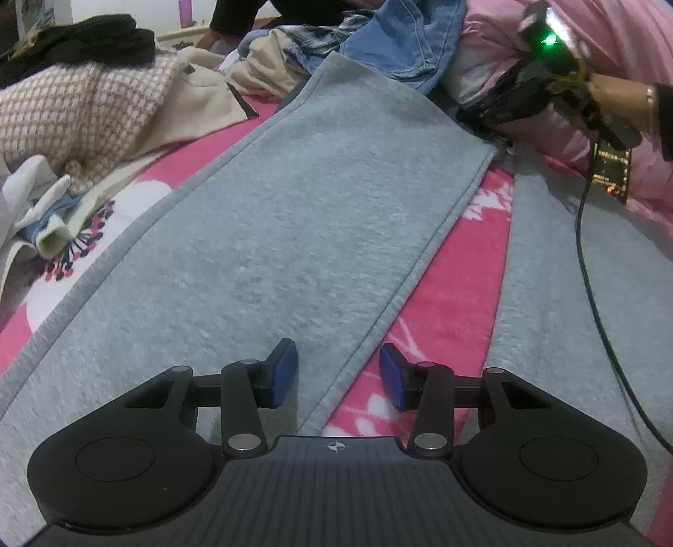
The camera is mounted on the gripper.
### Let me know the depth of the surface at (180, 66). Report lengths in mm. Number only.
282

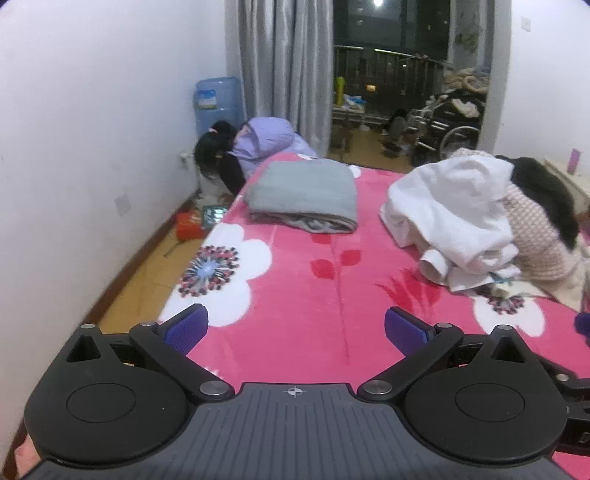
### Let me know the depth of the surface at (181, 267). Report lengths in mm. Number only.
1178

